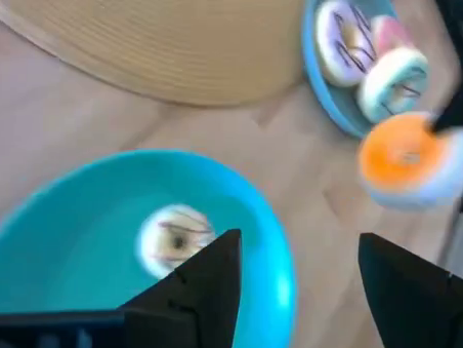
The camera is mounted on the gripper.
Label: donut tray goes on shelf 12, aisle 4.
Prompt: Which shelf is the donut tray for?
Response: shelf 12

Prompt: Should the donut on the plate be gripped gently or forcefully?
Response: gently

Prompt: Would moving the gripper 8 centimeters in its pointing direction leave it still before the teal plate located at <67, 222>?
Response: no

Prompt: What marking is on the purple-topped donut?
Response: It has dark squiggly lines across its top.

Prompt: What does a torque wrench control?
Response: how tightly a fastener is turned

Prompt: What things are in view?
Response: toy donuts, plate, bowl, round mat, gripper

